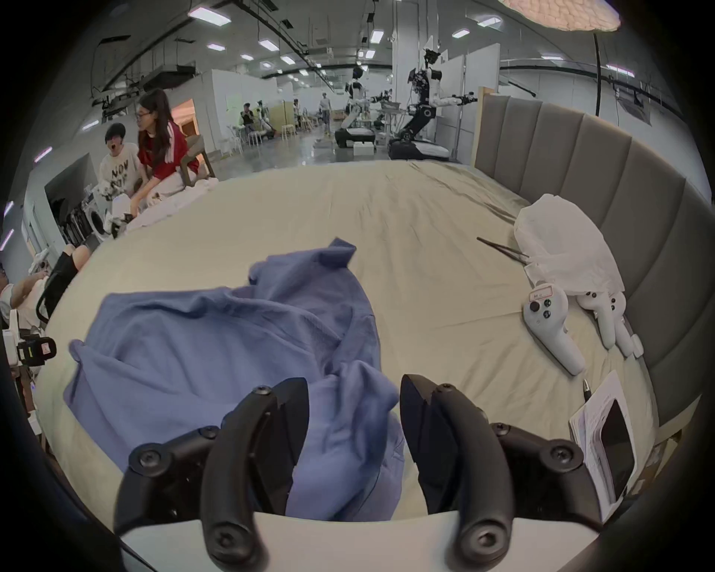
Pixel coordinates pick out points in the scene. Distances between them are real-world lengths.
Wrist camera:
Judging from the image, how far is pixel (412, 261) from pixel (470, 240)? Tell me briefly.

About 14.1 centimetres apart.

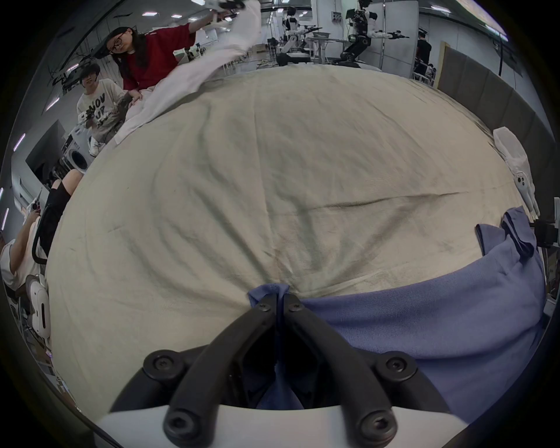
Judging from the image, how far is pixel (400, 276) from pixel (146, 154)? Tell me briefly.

About 41.4 centimetres apart.

